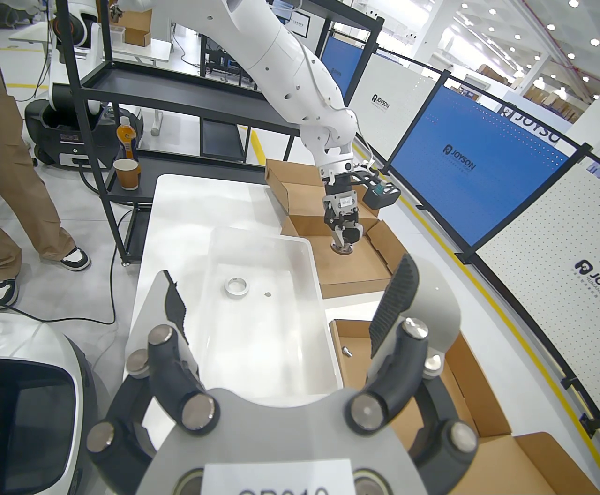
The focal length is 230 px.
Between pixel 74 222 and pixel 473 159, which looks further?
pixel 473 159

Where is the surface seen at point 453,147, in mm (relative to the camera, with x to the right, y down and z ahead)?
(1492, -856, 1943)

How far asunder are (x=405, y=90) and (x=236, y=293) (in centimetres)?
291.5

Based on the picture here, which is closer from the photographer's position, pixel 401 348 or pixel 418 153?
pixel 401 348

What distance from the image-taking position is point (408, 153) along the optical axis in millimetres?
2384

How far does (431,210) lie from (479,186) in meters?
0.442

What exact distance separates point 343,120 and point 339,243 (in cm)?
26.3

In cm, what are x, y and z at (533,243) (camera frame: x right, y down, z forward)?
(171.3, 0.2, 145.0)

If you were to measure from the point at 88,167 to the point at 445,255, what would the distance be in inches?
97.90

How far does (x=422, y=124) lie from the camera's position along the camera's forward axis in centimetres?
222.0

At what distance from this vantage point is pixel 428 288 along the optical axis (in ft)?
0.262

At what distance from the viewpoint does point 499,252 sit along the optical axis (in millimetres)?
1631

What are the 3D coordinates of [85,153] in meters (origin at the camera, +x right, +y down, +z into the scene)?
(-1.082, -0.477, 1.172)

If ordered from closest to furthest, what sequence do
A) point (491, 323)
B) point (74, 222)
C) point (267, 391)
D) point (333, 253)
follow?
1. point (267, 391)
2. point (333, 253)
3. point (74, 222)
4. point (491, 323)

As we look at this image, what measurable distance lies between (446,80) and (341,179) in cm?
240.2

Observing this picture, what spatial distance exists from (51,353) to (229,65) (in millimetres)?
3145

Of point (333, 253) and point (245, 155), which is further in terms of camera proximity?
point (245, 155)

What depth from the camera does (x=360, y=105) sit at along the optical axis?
2931mm

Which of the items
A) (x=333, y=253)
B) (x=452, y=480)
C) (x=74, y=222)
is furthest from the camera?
(x=74, y=222)

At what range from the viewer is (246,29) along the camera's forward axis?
29.9cm

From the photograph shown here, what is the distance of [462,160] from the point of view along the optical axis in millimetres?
1882

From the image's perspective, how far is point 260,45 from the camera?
1.050 feet

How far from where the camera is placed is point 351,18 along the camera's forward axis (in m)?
0.586
